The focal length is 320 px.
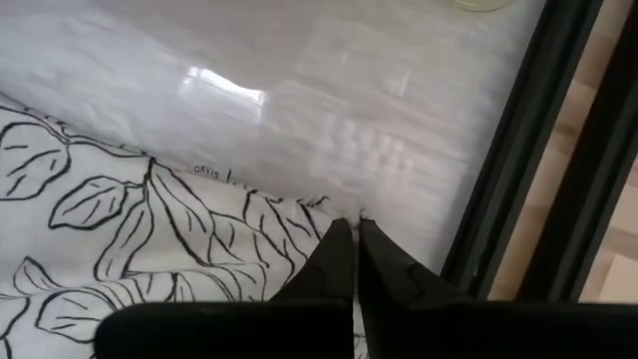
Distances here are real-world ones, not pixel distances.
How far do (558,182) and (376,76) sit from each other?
0.385 feet

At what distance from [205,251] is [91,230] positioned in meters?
0.054

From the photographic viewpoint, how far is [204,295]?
155 mm

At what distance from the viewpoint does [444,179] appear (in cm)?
17.9

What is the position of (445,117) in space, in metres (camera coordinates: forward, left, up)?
(0.178, -0.069, 0.035)

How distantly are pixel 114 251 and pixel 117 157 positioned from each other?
0.045 meters

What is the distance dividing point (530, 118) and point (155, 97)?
196mm

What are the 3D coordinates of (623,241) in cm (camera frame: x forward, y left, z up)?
(17.6, -16.7, -3.3)

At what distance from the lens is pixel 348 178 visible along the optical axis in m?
0.173

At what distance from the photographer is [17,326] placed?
0.150 metres

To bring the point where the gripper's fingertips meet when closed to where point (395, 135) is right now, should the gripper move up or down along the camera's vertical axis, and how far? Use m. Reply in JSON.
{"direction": "up", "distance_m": 0.044}

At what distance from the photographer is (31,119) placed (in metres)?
0.149

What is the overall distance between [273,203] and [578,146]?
17.0 centimetres

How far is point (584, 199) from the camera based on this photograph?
0.566 feet

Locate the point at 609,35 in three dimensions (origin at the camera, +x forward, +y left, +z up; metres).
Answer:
(0.176, -0.159, 0.080)

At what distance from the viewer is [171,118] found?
0.161 meters

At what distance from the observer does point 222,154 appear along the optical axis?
0.165 metres

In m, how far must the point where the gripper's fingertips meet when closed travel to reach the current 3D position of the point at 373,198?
0.069

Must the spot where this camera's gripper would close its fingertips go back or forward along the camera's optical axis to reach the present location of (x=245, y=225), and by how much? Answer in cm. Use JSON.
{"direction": "forward", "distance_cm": 5.2}

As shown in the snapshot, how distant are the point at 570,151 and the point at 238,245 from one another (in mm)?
187

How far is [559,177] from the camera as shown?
17.8 cm

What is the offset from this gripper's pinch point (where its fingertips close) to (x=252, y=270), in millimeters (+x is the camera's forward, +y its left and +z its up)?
(51, 44, -26)
